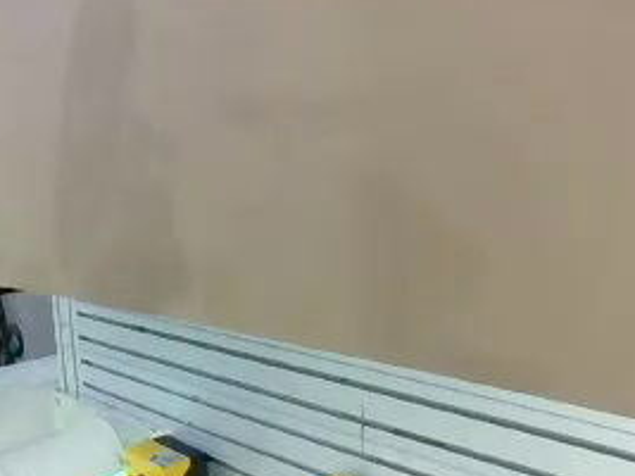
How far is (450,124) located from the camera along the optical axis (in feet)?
1.41

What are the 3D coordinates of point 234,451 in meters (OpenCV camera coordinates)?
(-0.080, 0.208, 0.825)

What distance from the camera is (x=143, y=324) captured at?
91.5cm

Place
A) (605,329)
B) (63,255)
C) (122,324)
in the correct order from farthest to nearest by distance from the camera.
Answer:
1. (122,324)
2. (63,255)
3. (605,329)

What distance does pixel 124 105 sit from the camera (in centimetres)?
63.2

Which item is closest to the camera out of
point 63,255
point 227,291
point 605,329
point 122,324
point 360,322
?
point 605,329

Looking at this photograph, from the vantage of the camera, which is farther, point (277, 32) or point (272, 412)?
point (272, 412)

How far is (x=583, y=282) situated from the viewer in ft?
1.27

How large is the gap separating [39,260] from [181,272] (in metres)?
0.22

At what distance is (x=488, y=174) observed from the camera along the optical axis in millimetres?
418

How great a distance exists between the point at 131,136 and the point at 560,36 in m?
0.35

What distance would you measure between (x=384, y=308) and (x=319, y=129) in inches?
4.24

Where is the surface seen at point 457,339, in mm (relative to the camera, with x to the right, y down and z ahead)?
(73, 51, 443)

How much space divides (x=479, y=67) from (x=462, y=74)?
1.0 cm

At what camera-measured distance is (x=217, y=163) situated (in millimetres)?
565

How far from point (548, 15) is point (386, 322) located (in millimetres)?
190

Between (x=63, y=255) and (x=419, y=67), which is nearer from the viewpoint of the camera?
(x=419, y=67)

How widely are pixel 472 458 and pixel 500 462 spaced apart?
0.085 ft

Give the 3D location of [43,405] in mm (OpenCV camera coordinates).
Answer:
(-703, 427, 2119)

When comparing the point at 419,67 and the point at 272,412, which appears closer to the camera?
the point at 419,67

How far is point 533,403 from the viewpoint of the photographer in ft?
1.89

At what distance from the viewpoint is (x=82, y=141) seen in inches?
26.91

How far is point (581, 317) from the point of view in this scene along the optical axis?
1.281ft
